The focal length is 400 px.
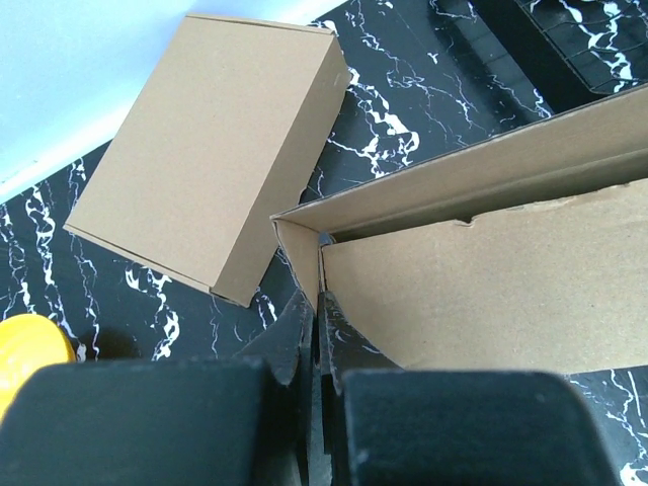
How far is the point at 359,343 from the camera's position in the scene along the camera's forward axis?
8.8cm

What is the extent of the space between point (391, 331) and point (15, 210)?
543mm

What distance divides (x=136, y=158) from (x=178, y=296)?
5.45 inches

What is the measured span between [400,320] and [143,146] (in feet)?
1.084

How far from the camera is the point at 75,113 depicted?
462 millimetres

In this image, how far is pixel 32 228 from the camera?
472mm

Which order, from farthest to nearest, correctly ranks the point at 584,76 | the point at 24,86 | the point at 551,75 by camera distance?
the point at 24,86
the point at 584,76
the point at 551,75

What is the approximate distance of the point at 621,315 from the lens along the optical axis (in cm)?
13.0

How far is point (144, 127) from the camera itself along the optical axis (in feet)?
1.263

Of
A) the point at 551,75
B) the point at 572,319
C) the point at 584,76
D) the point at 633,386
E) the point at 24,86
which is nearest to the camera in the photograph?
the point at 572,319

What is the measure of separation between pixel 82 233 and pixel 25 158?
214 millimetres

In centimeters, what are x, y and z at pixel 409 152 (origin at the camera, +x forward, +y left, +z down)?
(36.9, -7.9, -8.8)

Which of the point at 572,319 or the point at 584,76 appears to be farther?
the point at 584,76

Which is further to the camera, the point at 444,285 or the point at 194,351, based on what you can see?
the point at 194,351

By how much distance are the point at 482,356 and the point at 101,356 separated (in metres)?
0.381

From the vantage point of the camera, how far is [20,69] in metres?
0.398

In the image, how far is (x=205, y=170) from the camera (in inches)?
13.65

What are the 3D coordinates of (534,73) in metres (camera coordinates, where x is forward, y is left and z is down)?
(0.324, -0.173, -0.144)

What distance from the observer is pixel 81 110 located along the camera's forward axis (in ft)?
1.519

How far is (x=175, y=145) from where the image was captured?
366 millimetres

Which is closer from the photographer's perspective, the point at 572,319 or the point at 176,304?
the point at 572,319

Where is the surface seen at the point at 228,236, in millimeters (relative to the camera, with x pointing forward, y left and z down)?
(320, 79, -8)

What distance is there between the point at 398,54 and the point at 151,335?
0.377 meters
